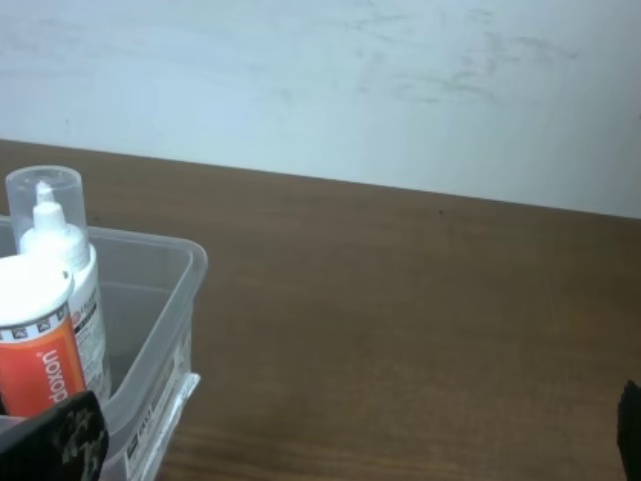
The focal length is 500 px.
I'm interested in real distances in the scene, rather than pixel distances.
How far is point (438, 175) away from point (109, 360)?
1.428 feet

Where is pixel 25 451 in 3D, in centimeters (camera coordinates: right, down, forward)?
(-4.1, 2.9, 7.0)

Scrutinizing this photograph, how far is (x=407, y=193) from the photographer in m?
0.612

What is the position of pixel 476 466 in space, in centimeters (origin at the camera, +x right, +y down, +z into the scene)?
(9.2, 13.2, 28.6)

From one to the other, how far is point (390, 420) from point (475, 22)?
42.1 centimetres

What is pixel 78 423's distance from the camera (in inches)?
3.29

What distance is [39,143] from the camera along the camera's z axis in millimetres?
627

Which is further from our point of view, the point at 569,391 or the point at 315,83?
the point at 315,83

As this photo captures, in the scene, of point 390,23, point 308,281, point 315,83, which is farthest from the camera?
point 315,83

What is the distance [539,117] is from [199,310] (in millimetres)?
435

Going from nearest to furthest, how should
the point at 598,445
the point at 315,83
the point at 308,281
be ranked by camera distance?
the point at 598,445 → the point at 308,281 → the point at 315,83

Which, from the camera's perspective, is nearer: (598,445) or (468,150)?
(598,445)

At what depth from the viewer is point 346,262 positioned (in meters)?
0.463

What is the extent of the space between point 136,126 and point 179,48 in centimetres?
11.1

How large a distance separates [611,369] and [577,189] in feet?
0.985

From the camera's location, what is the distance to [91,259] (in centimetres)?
25.2

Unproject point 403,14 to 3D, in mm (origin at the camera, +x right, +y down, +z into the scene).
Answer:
(89, -241, 524)

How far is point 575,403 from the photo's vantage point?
33.5cm

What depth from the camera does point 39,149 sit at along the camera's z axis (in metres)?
0.616

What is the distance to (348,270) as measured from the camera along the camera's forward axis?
453 mm

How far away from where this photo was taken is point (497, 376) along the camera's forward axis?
0.352 meters

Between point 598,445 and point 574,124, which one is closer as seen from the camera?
point 598,445

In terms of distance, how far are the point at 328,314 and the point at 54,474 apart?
1.060 feet
